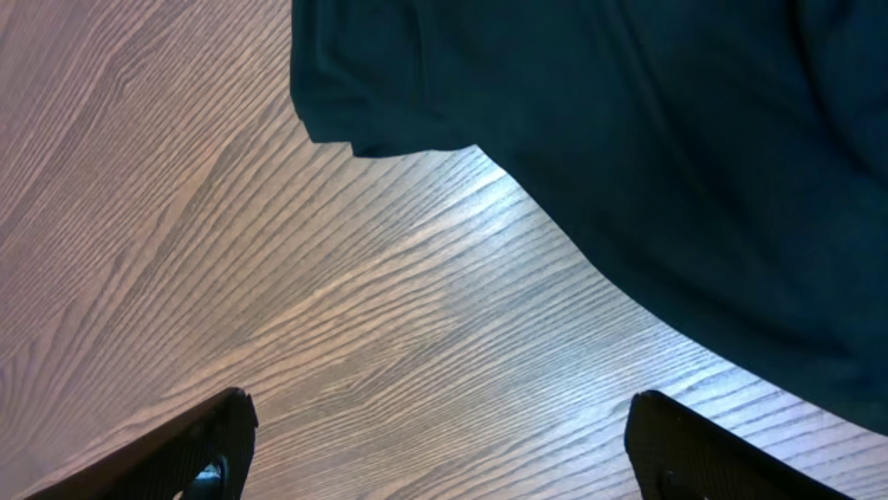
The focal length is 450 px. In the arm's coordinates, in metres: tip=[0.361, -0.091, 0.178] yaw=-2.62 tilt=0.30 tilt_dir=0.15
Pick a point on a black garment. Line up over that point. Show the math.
Black garment: at (680, 117)
Going straight down, the gripper lands at: (529, 211)
Error right in the image ≈ 0.071 m
Error up in the image ≈ 0.055 m
Image right, in the arm's axes = (cos(yaw), sin(yaw)) = (cos(-2.62), sin(-2.62)) = (-0.867, -0.498)
Image up, in the arm's axes = (-sin(yaw), cos(yaw)) = (0.498, -0.867)
Move = error right × image right + error up × image up = 0.071 × (-0.867, -0.498) + 0.055 × (0.498, -0.867) = (-0.034, -0.083) m
Goal = tip + move = (0.361, -0.091) + (-0.034, -0.083) = (0.327, -0.174) m
Distance to move = √((-0.034)² + (-0.083)²) = 0.090 m
Already lined up (within 0.02 m)? 0.090 ≥ 0.02, so no
